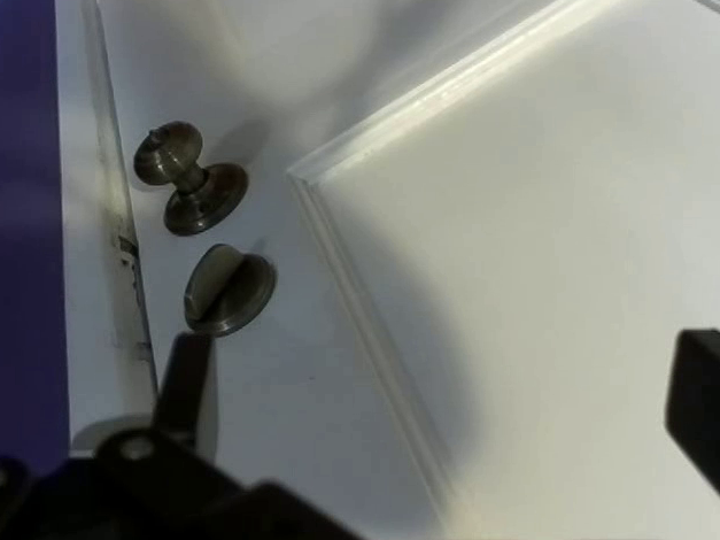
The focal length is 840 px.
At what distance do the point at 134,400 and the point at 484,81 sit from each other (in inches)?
12.22

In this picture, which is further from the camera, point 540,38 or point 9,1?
point 9,1

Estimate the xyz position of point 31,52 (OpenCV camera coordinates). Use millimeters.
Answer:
(-399, -264, 992)

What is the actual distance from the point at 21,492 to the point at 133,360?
410mm

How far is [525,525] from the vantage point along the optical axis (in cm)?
35.4

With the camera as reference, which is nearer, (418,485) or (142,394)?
(418,485)

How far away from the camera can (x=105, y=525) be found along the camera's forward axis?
10.9 cm

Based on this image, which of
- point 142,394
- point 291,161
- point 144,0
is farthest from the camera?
point 144,0

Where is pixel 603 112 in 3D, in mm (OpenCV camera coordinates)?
(141, -92, 507)

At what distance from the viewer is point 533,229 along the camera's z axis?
1.530 ft

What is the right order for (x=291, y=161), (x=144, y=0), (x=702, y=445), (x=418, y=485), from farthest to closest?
(x=144, y=0) → (x=291, y=161) → (x=418, y=485) → (x=702, y=445)

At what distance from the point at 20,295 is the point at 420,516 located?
14.97 inches

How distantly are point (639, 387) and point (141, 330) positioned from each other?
0.984 feet

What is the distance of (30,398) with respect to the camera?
1.704ft

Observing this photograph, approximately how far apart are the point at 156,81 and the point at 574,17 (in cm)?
39.9

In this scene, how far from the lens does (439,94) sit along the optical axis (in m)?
0.583

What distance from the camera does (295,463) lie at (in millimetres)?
412

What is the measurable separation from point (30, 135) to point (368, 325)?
1.690ft

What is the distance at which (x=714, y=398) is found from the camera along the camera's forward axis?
0.150 meters

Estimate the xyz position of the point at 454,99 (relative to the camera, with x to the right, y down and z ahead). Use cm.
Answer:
(6.3, -11.6, 58.0)

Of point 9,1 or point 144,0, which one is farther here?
point 9,1

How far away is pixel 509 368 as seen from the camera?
41.1 cm

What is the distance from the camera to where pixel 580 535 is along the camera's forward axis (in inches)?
13.49
